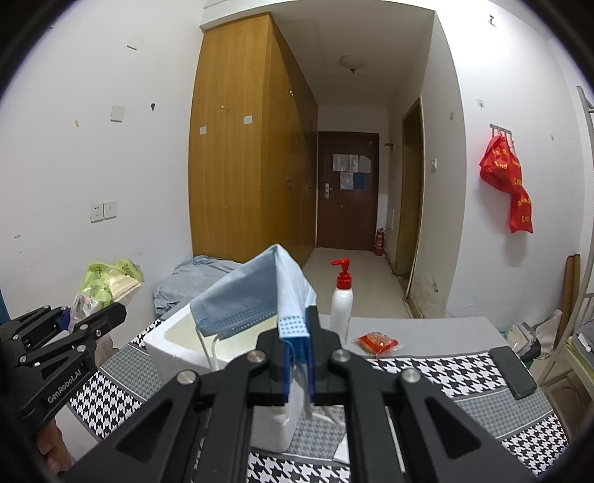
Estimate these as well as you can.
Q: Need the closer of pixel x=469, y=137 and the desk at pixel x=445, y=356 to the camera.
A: desk at pixel x=445, y=356
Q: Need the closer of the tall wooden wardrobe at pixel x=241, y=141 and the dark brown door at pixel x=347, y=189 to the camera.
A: tall wooden wardrobe
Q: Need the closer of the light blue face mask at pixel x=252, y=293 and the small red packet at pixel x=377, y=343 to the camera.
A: light blue face mask
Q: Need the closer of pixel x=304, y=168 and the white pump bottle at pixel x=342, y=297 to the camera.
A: white pump bottle at pixel x=342, y=297
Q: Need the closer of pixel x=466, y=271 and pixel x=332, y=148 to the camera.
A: pixel x=466, y=271
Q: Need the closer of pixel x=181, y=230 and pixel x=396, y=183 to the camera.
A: pixel x=181, y=230
